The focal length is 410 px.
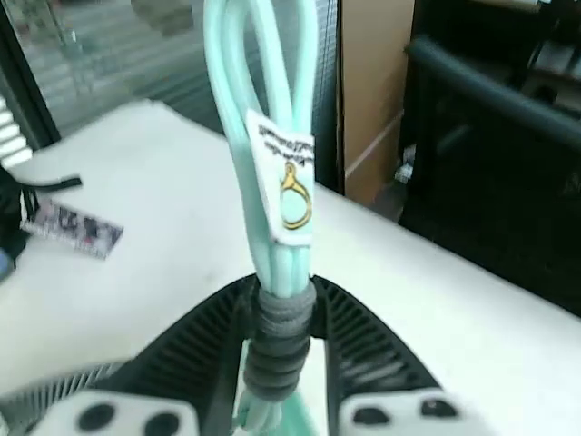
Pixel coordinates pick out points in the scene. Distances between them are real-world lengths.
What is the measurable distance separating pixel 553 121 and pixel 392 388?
0.41m

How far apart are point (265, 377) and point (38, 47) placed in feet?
2.08

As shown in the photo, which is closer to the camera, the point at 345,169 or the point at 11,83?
the point at 11,83

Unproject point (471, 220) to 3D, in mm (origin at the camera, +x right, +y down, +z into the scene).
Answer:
(265, 3, 632)

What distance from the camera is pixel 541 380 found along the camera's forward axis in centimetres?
40.3

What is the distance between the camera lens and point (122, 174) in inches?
22.96

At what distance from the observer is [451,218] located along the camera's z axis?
2.196 ft

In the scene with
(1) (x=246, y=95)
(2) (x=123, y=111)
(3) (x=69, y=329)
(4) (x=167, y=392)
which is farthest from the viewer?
(2) (x=123, y=111)

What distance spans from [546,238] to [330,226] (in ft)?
0.96

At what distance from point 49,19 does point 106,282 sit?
382 mm

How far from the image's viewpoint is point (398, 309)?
0.45 m

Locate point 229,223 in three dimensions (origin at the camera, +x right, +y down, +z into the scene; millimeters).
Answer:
(-90, 7, 527)

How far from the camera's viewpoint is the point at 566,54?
3.593 ft

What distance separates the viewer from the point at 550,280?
0.59 m

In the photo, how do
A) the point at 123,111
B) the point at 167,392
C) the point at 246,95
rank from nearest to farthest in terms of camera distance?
1. the point at 167,392
2. the point at 246,95
3. the point at 123,111

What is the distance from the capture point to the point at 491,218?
600 millimetres

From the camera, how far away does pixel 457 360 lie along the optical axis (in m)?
0.41

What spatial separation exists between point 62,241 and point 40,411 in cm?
31.7

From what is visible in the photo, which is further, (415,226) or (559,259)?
(415,226)

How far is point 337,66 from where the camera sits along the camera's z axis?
1.01 metres

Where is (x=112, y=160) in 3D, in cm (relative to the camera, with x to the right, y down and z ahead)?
(-27.5, -8.6, 60.4)

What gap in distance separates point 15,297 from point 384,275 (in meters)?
0.41
